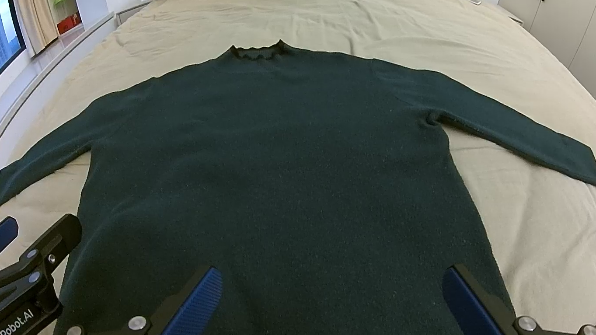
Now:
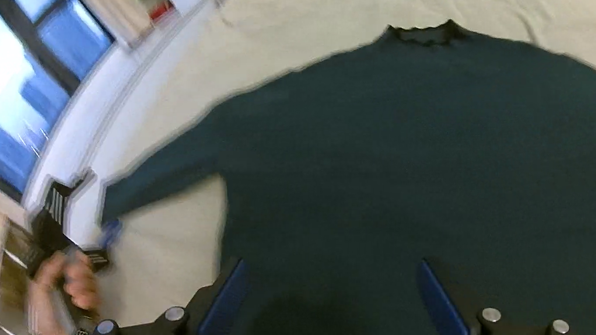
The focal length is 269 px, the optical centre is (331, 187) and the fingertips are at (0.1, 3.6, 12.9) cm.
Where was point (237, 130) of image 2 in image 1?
[106, 120]
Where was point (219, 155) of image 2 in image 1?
[91, 138]
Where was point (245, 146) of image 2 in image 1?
[110, 131]
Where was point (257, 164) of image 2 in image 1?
[116, 142]
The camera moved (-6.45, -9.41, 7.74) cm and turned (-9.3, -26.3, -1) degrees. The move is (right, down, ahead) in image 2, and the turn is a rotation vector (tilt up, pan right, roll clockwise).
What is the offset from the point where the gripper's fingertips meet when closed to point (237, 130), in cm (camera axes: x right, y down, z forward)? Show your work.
Match in image 1: (106, 120)
Lens distortion: too large to triangulate
Estimated depth ~ 32.2 cm
Right of the camera ~ -11.9 cm
Down from the camera ~ -7.2 cm
From the fingertips = (right, down, depth) - fingertips = (-11.9, -7.2, 32.2) - (0.1, 3.6, 12.9) = (-12.0, -10.8, 19.3) cm
If I closed now, would that point be between the fingertips? no
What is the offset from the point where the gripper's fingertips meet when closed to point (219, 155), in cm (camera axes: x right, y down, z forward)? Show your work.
Match in image 1: (91, 138)
Lens distortion: too large to triangulate
Estimated depth ~ 31.0 cm
Right of the camera ~ -13.8 cm
Down from the camera ~ -3.8 cm
From the fingertips = (right, down, depth) - fingertips = (-13.8, -3.8, 31.0) - (0.1, 3.6, 12.9) = (-13.9, -7.4, 18.1) cm
If I closed now, would that point be between the fingertips? no
